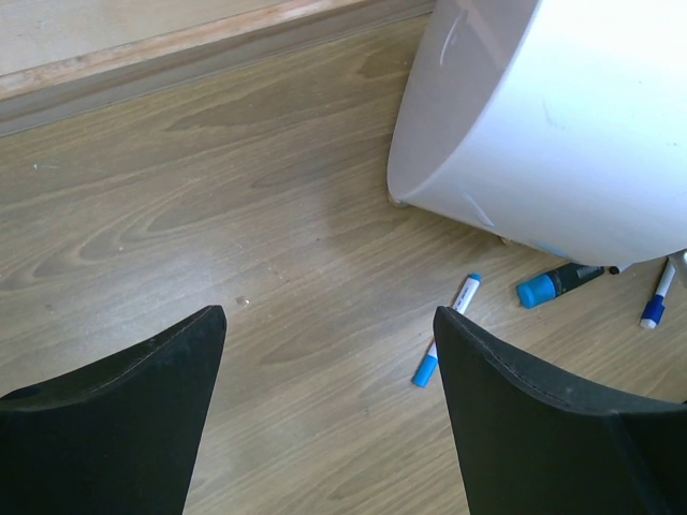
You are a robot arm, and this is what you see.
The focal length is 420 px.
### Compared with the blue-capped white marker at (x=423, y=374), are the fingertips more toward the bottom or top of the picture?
Top.

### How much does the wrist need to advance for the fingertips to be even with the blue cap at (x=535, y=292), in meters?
0.165 m.

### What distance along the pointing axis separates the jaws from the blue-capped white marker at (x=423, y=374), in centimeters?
9.0 cm.

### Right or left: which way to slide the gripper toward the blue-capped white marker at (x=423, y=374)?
Right.

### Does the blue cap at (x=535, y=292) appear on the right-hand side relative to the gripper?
Yes.

